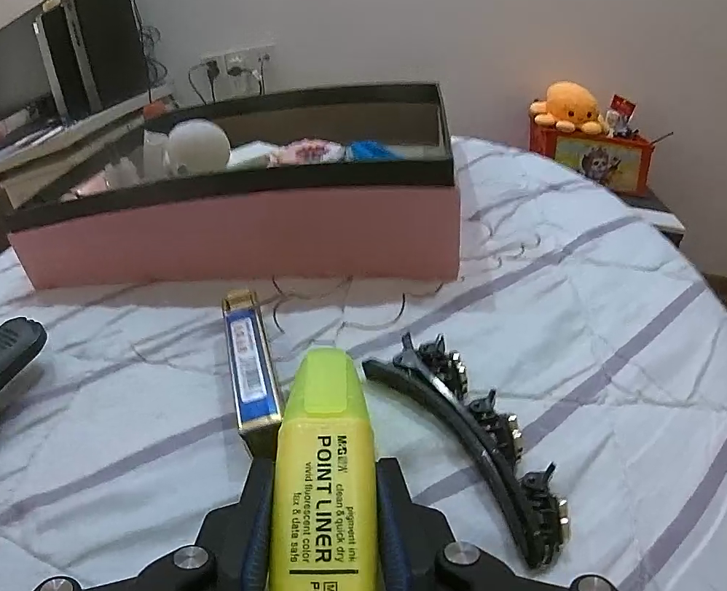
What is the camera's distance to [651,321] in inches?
6.95

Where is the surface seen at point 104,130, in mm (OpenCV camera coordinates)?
(-663, -465, 993)

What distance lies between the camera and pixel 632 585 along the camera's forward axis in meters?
0.087

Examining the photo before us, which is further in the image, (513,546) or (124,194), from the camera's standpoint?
(124,194)

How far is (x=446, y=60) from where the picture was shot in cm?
116.1

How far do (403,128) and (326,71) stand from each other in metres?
0.995

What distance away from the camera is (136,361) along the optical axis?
181mm

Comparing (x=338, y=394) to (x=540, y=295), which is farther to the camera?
(x=540, y=295)

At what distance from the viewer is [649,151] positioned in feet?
3.248

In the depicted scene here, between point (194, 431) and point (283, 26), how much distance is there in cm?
132.9

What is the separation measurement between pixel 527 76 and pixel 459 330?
1.249 m

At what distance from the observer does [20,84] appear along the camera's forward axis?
43.59 inches

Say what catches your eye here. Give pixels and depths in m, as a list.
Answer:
- red box (592,146): 1.021 m
- blue battery pack (249,371): 0.148 m
- yellow highlighter (322,517): 0.088 m
- black hair clip (484,436): 0.124 m

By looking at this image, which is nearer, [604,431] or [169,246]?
[604,431]

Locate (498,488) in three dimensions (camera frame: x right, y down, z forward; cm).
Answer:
(3.9, 5.2, 11.3)

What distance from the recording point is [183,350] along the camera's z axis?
18.5cm

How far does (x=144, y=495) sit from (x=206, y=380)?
0.182ft

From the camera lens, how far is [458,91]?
3.964 ft
